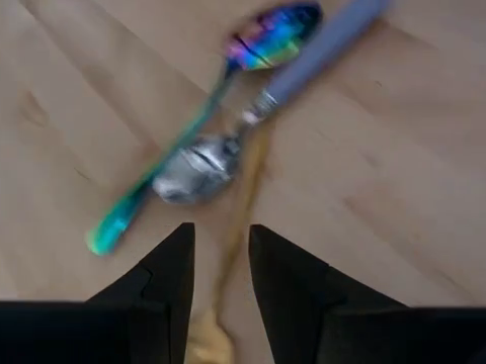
[request] Am I, at my fingertips, closer than 2.2 in to the silver spoon at pixel column 195, row 177?
[reply] no
[request] With depth held fixed, what translation aligns the gripper with the iridescent spoon at pixel column 270, row 36?
[reply] 1.2 in to the right; 2.8 in up
[request] How far should I advance the hand so its fingertips are level with the iridescent spoon at pixel column 270, row 36?
[reply] 4.3 in
